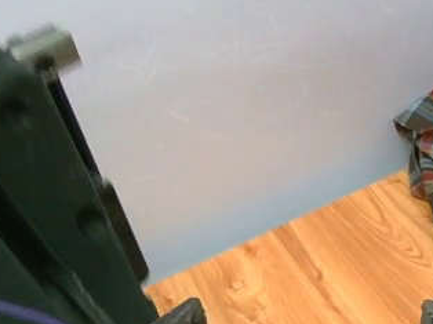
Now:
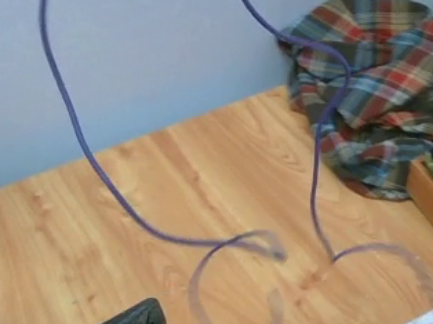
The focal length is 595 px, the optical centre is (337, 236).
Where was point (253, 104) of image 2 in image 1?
[374, 192]
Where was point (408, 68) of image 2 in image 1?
out of view
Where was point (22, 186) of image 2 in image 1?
[157, 289]
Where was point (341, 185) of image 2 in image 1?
out of view
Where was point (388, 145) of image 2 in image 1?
out of view
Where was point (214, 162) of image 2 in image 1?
[337, 258]
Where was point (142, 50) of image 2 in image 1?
[265, 150]
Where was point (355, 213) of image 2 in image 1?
out of view
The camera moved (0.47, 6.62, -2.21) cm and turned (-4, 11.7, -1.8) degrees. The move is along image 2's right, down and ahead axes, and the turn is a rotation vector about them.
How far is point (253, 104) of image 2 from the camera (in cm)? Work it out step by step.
Same point in image 1: (374, 192)
Lens distortion: small
Corrected for the turn = (374, 192) rotated by (4, -11.7, 1.8) degrees = (254, 149)
Parallax in y = 149 - 104 = 45 px
Pixels from centre = 149 - 236 = -87 px
Depth = (focal length * move down - pixels from centre * move ahead) / parallax = (595 * 6.62 - (-87) * (-2.21)) / 45 = (3938.9 - 192.27) / 45 = 3746.63 / 45 = 83.3 cm
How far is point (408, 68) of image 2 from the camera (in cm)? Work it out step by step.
Same point in image 1: out of view, so can't triangulate
Estimated depth ~ 78.2 cm
